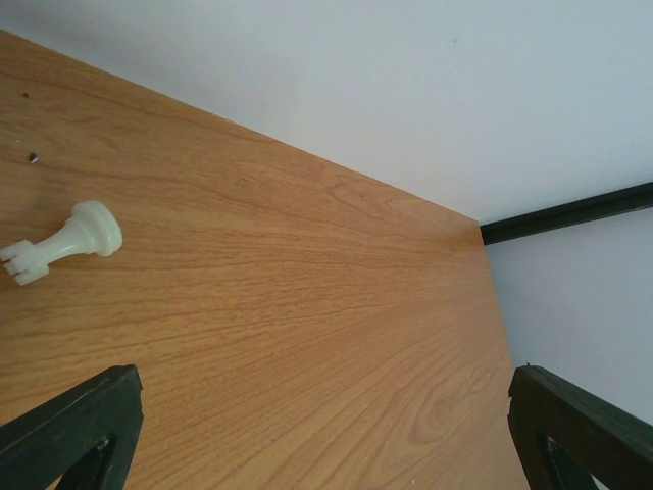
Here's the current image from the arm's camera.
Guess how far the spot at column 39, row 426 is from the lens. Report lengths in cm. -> 6.4cm
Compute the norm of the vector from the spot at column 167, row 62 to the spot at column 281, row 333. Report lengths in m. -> 0.124m
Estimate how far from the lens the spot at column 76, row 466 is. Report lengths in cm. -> 8.0cm
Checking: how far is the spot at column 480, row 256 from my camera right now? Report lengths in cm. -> 54.7cm
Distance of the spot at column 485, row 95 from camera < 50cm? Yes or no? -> yes
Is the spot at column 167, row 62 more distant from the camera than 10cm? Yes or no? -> yes
